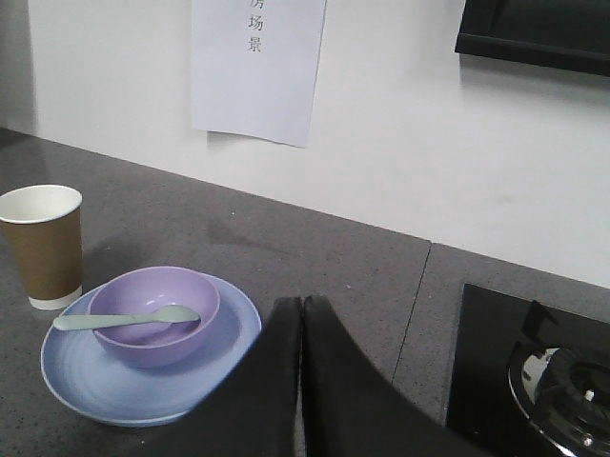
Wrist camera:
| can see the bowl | Y. |
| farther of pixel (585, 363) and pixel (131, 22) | pixel (131, 22) |
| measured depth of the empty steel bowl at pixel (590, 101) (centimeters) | No empty steel bowl visible. |
